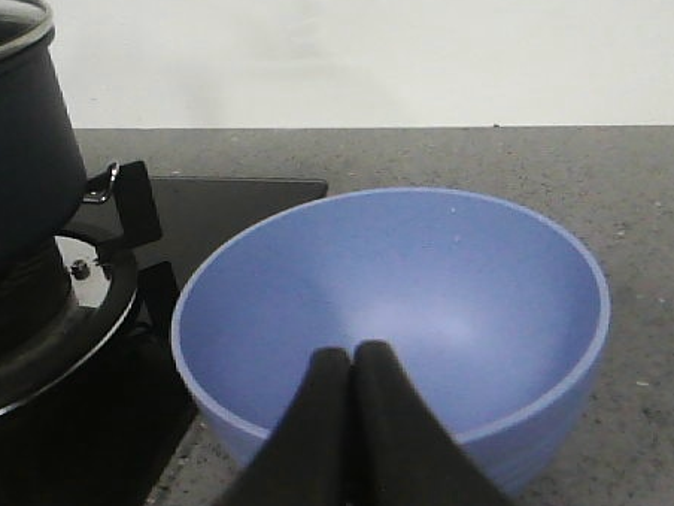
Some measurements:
* **the spot at (640, 436) / the spot at (518, 170) distance (centimetres):** 23.3
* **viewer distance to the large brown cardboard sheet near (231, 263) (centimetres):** can't see any large brown cardboard sheet
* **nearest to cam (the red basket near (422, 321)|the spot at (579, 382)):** not in this picture
